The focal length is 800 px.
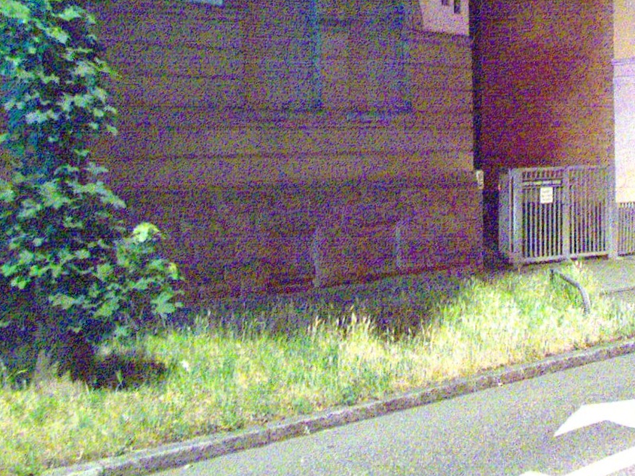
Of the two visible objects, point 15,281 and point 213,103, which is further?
point 213,103

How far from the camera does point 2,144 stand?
4.97 meters

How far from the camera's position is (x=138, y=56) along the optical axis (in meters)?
8.10

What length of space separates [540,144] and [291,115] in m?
8.47

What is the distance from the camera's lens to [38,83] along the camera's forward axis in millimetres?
4650

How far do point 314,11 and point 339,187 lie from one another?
6.88 feet

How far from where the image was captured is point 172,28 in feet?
27.3

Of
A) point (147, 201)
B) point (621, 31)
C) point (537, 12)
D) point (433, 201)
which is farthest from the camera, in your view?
point (537, 12)

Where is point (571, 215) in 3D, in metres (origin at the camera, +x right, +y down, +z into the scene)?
(5.00, -0.42, 15.44)

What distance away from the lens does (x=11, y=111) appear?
16.0 feet

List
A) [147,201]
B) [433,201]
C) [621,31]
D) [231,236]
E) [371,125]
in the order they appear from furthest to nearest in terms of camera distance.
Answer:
[621,31], [433,201], [371,125], [231,236], [147,201]

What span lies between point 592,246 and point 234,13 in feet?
25.7

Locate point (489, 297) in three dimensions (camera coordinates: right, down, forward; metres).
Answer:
(1.72, 0.57, 7.97)

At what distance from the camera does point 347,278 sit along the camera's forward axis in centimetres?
1001

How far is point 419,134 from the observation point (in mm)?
10672

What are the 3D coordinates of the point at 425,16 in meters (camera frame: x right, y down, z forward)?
(1.48, -2.91, 10.66)

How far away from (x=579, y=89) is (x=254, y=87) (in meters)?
8.57

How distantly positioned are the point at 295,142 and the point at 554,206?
17.4 feet

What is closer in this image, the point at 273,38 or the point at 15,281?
the point at 15,281

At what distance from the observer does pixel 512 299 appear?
314 inches

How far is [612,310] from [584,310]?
0.31 meters

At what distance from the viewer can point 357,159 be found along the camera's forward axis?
10.0 meters
